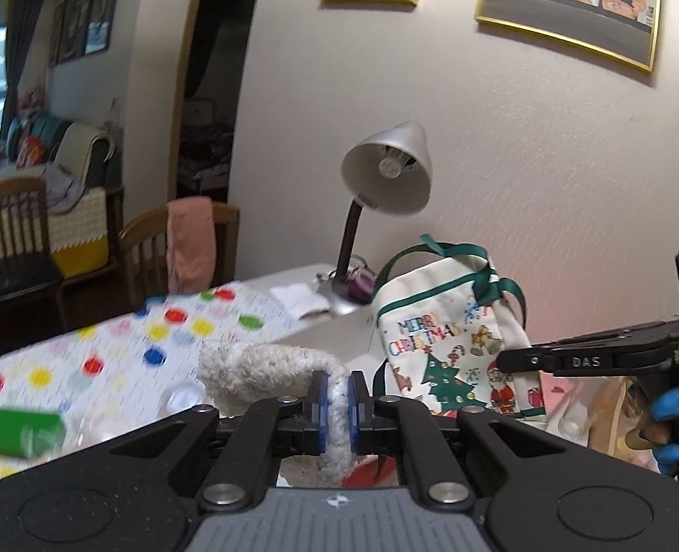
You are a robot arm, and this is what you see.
the dotted tablecloth at pixel <83, 357> z-depth:
51.8 cm
which nearer pixel <139, 273> or the desk lamp at pixel <386, 172>:
the desk lamp at pixel <386, 172>
pixel <294, 308> camera distance:
76.7 cm
estimated 3D distance, the dotted tablecloth at pixel <83, 357> to the desk lamp at pixel <386, 172>:
57.1 cm
pixel <294, 308>–pixel <47, 215> distance:
146.2 cm
depth reading for pixel <47, 215>:
140.2 cm
measured distance pixel <511, 188> to pixel <343, 137>:
43.9 cm
